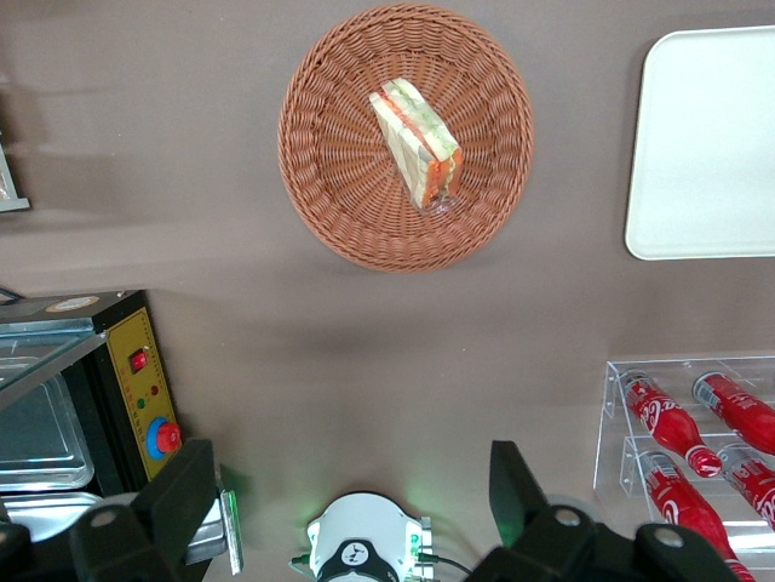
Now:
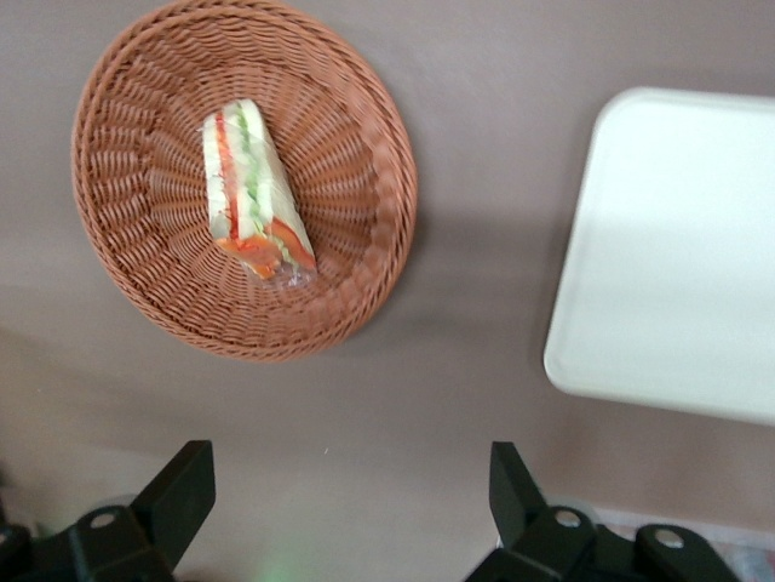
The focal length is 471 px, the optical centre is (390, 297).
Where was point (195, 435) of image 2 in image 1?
[355, 358]
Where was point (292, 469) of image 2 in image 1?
[436, 372]
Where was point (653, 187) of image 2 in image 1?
[688, 100]
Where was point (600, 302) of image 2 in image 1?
[660, 191]
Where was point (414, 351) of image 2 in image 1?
[527, 253]
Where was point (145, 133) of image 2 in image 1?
[318, 116]
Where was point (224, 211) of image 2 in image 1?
[423, 146]
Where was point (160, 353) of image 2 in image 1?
[325, 293]
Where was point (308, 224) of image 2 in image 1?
hidden
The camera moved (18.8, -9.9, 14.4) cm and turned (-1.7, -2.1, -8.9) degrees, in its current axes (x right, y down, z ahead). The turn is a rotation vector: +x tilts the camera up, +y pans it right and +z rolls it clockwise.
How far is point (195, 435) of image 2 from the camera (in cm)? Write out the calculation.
Same point in image 1: (355, 358)
Lens distortion: small
Without the rotation = (355, 358) rotated by (1.7, 2.1, 8.9) degrees = (364, 339)
Disparity in x = 364 − 195 = 169 px
Pixels from centre = 364 − 390 = -26 px
Depth = (focal length × move right − pixels from centre × move ahead) / disparity = (471 × 18.8 − (-26) × 14.4) / 169 = (8854.8 − (-374.4)) / 169 = 9229.2 / 169 = 54.6 cm
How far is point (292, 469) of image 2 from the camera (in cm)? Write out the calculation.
Same point in image 1: (436, 372)
Lens distortion: small
Without the rotation = (436, 372) rotated by (1.7, 2.1, 8.9) degrees = (442, 366)
Disparity in x = 442 − 292 = 150 px
Pixels from centre = 442 − 390 = 52 px
Depth = (focal length × move right − pixels from centre × move ahead) / disparity = (471 × 18.8 − 52 × 14.4) / 150 = (8854.8 − 748.8) / 150 = 8106 / 150 = 54.0 cm
